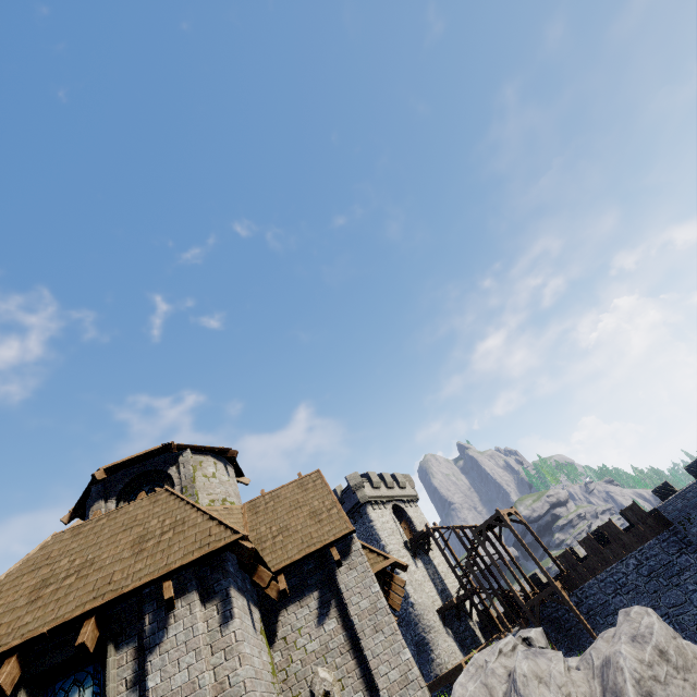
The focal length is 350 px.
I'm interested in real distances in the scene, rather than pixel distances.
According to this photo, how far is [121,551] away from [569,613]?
3132 centimetres

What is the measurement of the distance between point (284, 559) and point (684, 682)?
8254 mm

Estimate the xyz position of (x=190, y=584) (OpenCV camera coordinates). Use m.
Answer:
(-3.16, 4.70, 6.95)

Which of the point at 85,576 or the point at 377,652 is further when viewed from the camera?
the point at 377,652

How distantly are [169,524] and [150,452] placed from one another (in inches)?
209

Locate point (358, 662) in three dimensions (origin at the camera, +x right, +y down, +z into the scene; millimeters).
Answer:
(250, 7593, 8422)

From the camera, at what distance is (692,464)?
2609 centimetres

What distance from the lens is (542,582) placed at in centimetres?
3005

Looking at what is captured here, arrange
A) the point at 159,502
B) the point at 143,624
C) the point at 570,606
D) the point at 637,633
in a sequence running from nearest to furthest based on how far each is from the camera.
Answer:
the point at 637,633
the point at 143,624
the point at 159,502
the point at 570,606

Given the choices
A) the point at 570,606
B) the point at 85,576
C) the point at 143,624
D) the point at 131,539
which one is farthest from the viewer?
the point at 570,606

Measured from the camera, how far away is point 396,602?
12.2 metres

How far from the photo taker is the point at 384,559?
1013cm

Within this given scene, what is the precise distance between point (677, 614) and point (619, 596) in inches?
116

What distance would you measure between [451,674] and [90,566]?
27.0 m

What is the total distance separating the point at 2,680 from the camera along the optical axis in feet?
18.7

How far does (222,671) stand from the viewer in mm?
6164

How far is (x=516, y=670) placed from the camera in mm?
4457

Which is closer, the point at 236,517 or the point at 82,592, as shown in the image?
the point at 82,592

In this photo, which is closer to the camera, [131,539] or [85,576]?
[85,576]

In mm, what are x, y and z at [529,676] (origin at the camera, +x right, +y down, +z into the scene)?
(2270, 4111, 4363)

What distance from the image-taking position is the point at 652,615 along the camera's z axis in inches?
196

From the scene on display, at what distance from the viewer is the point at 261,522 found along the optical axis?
11.5 metres

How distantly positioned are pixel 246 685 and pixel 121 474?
9.70 m
